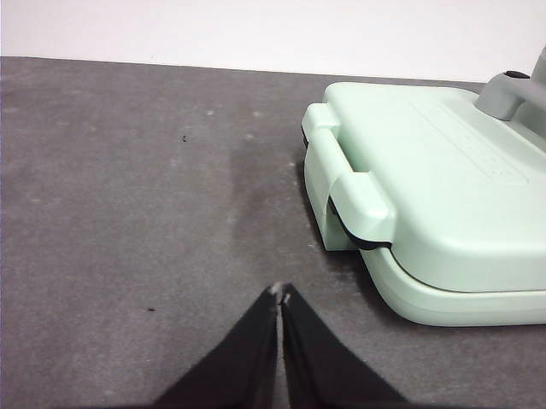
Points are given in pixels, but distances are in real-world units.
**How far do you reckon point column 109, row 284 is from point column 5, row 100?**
approx. 361 millimeters

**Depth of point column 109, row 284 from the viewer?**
approx. 265 millimeters

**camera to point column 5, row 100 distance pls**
approx. 485 millimeters

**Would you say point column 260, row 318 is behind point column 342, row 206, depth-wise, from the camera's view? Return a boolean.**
false

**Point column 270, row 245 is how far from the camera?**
approx. 311 millimeters

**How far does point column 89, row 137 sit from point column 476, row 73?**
approx. 685 millimeters

